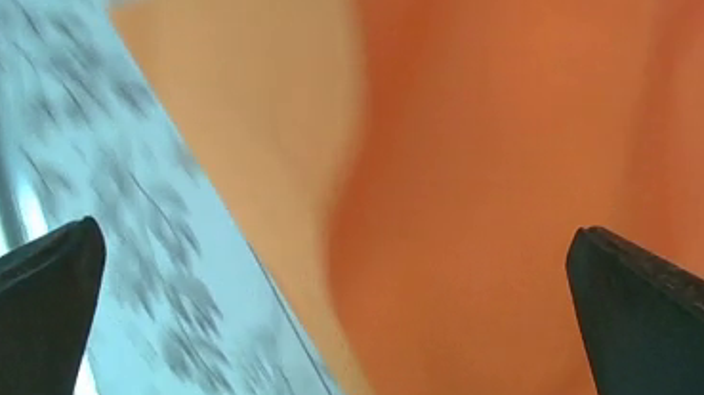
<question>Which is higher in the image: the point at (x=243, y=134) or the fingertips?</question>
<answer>The point at (x=243, y=134)</answer>
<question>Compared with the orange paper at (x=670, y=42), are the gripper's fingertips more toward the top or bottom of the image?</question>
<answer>Bottom</answer>
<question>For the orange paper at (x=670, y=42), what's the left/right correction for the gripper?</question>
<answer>Right by 14.2 cm</answer>
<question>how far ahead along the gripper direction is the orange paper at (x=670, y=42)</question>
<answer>16.0 cm</answer>
